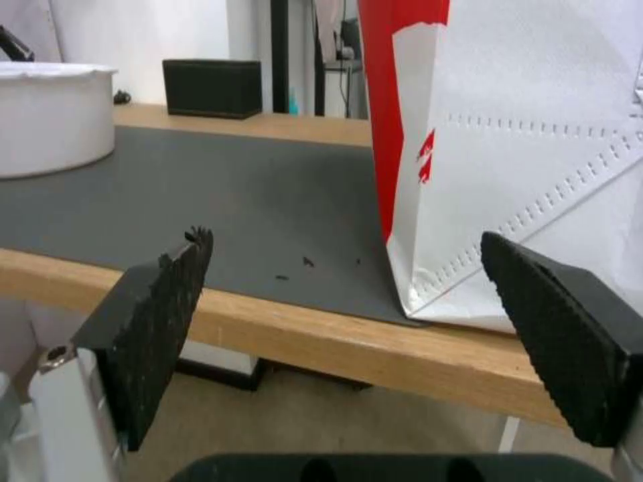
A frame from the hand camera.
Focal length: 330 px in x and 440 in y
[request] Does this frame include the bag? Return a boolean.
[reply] True
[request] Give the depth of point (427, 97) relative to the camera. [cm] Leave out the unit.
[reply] 19.0
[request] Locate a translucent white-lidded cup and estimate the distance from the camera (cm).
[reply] Not in the image
